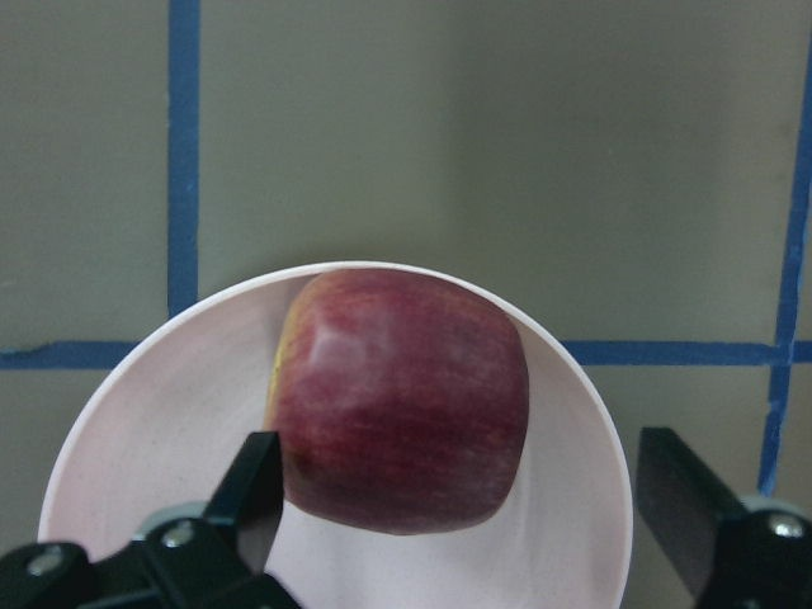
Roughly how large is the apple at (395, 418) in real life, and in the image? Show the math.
Real size ≈ 7.4 cm
Edge pixels: (373, 530), (424, 275)
Size in the image = sqrt((424 - 373)^2 + (530 - 275)^2) = 260 px
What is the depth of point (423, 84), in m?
0.210
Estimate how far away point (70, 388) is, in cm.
20.3
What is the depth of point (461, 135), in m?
0.215
